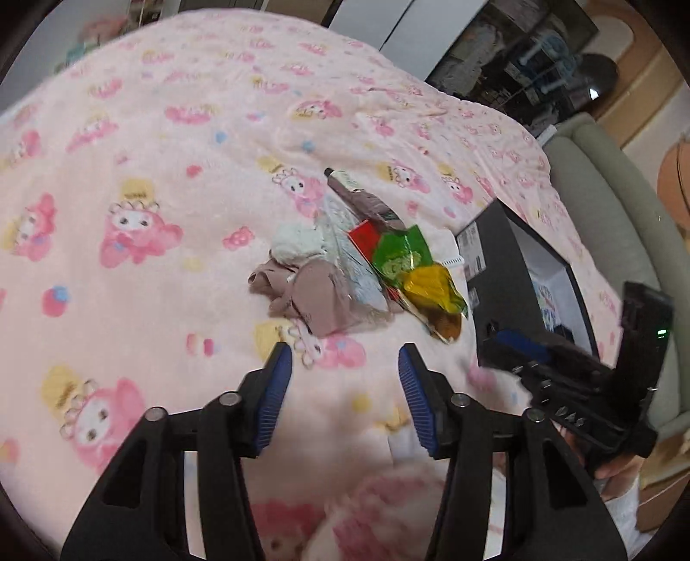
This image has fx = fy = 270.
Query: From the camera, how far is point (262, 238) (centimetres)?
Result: 24.7 cm
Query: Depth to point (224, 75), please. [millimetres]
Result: 368 mm
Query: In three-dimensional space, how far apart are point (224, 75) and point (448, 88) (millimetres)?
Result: 1736 mm
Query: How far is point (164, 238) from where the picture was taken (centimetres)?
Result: 19.6 cm
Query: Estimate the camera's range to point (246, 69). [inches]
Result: 16.1 in
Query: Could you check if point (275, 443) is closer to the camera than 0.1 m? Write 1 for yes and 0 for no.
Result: 0
